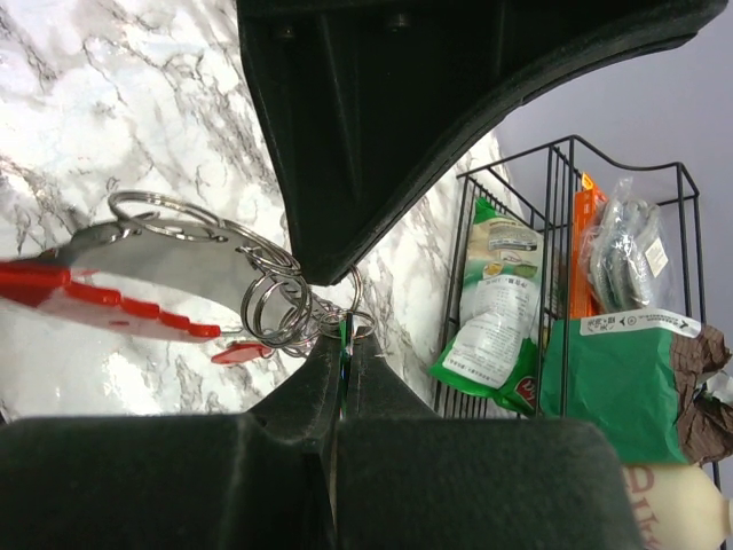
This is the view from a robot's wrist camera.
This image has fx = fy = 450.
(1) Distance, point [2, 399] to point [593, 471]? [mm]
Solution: 372 millimeters
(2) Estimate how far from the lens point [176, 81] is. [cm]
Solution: 40.1 centimeters
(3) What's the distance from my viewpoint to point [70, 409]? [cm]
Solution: 31.4 centimeters
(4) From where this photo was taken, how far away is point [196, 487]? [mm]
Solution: 31 millimeters
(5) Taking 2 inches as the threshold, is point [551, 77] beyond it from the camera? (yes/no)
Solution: yes
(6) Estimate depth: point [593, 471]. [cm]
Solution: 3.1 centimeters
